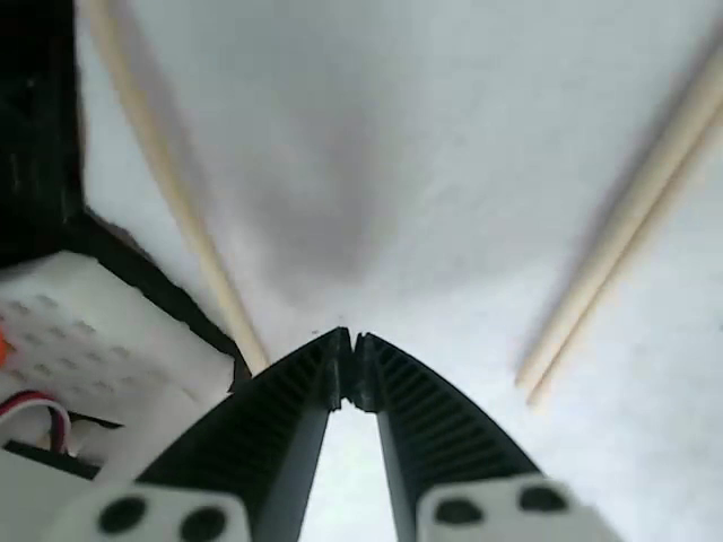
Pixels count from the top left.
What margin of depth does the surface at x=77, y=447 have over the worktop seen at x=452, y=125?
Approximately 32 millimetres.

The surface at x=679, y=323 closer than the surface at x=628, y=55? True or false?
False.

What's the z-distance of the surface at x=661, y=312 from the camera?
Approximately 130 millimetres.

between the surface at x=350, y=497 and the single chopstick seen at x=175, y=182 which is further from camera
The surface at x=350, y=497.

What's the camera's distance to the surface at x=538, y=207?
Approximately 122 millimetres.

